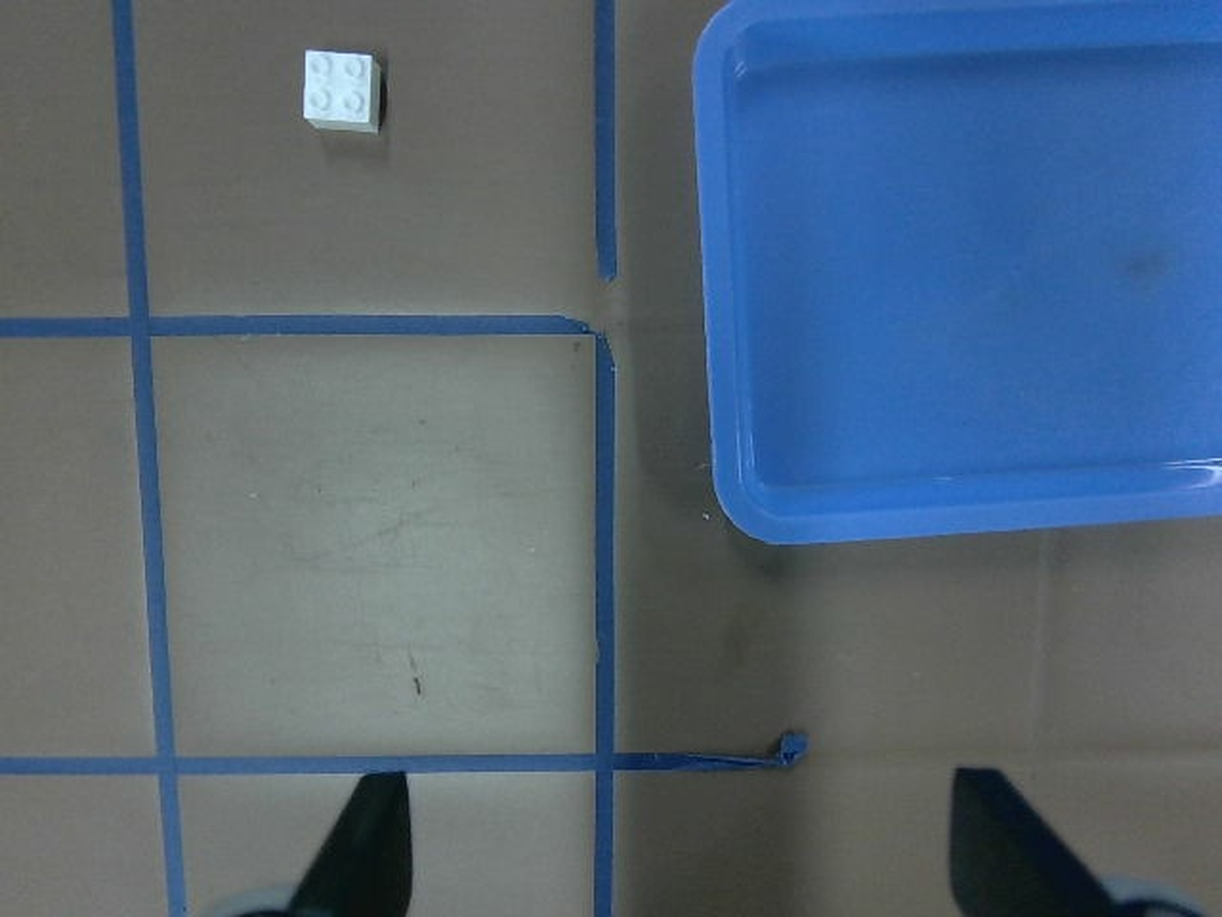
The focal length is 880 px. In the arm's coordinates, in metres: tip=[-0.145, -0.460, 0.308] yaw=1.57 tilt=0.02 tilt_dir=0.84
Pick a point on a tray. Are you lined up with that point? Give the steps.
Tray: pixel (961, 209)
Where the gripper would land: (630, 500)
Error right in the image ≈ 0.171 m
Error up in the image ≈ 0.148 m
Image right, in the arm's axes = (cos(yaw), sin(yaw)) = (cos(1.57), sin(1.57)) = (0.001, 1.000)
Image up, in the arm's axes = (-sin(yaw), cos(yaw)) = (-1.000, 0.001)
Move = error right · image right + error up · image up = 0.171 · (0.001, 1.000) + 0.148 · (-1.000, 0.001) = (-0.148, 0.171) m
Goal = tip + move = (-0.145, -0.460) + (-0.148, 0.171) = (-0.293, -0.289) m
Distance to move = √((-0.148)² + 0.171²) = 0.226 m
Lined up (within 0.02 m)? 0.226 ≥ 0.02, so no
